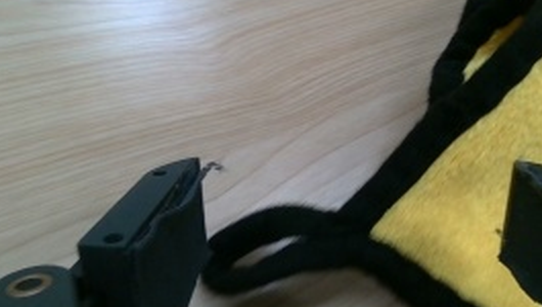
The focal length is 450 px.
Measured from the camera, the farther of the spot at (375,9) and the spot at (305,205) is the spot at (375,9).
From the camera's viewpoint, the farther of the spot at (113,181) and the spot at (242,58) is the spot at (242,58).
Of the spot at (39,105) and the spot at (1,265), the one with the larger depth is the spot at (39,105).
The spot at (540,86) appears at a camera distance of 5 inches.
